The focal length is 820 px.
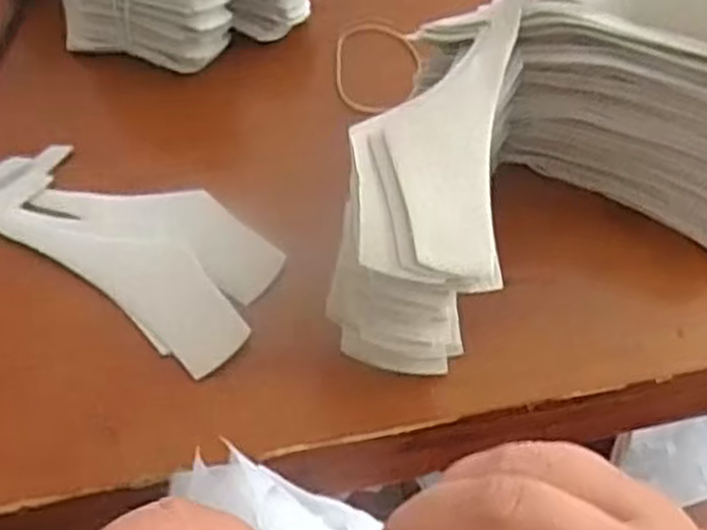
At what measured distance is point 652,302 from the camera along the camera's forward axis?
0.512 metres

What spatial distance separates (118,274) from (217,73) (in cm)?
21.3

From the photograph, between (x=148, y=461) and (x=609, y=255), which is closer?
(x=148, y=461)

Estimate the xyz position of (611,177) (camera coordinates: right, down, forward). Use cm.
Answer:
(16.9, -5.7, 53.7)

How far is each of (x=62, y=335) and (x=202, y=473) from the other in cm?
12.8

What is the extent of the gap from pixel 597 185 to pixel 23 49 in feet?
1.367

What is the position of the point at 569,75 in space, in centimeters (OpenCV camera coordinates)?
(13.2, -11.6, 50.3)

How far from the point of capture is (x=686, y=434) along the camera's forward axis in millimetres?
787

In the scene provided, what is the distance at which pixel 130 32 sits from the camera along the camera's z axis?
1.821 feet

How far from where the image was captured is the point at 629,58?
480 mm

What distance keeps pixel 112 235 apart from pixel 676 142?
34.9 centimetres

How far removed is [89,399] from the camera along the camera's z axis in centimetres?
43.5

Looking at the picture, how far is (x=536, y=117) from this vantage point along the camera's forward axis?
52.8 centimetres

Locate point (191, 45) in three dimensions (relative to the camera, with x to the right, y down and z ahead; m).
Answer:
(-0.111, -0.151, 0.559)

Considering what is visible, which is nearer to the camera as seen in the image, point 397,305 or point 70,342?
point 397,305

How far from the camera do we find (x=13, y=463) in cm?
41.4

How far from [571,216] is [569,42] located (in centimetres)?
11.9

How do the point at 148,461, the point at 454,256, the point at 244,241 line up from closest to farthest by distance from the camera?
the point at 454,256
the point at 148,461
the point at 244,241

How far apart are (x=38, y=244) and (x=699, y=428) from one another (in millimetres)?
622

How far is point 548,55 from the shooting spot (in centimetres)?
49.3

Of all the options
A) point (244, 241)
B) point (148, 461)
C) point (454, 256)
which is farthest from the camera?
point (244, 241)

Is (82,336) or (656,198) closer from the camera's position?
(82,336)

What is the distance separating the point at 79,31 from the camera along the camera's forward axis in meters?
0.588
